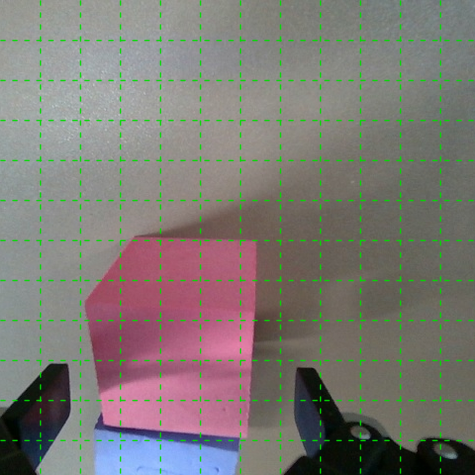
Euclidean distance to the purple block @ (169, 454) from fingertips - 2.8 centimetres
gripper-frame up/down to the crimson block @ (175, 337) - 3.1 centimetres up
